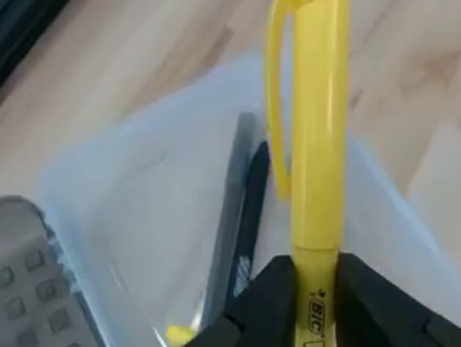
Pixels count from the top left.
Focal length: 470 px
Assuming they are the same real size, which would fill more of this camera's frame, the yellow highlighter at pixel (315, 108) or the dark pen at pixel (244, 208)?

the yellow highlighter

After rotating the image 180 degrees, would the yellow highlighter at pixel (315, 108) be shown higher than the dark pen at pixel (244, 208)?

no

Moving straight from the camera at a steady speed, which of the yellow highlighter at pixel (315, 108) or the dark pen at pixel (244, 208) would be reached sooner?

the yellow highlighter

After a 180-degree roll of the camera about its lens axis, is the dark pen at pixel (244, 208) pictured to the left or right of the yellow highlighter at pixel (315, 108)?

right

